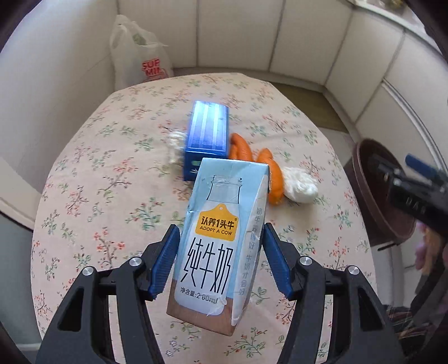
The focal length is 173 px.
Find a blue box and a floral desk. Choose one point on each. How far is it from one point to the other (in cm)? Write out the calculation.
Blue box: at (208, 137), depth ~ 22.9 cm
Floral desk: at (118, 174), depth ~ 24.1 cm
Difference across the image ~ 15.6 cm
Depth difference = 24.1 - 22.9 = 1.2 cm
Total distance = sqrt(difference across the image**2 + depth difference**2) = sqrt(15.6**2 + 1.2**2) = 15.6 cm
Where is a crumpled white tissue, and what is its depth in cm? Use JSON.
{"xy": [299, 185], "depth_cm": 21.5}
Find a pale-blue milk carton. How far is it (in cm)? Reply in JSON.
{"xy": [217, 241], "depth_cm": 9.9}
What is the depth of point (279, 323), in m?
0.155
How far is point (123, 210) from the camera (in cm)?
21.4
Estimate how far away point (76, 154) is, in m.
0.257
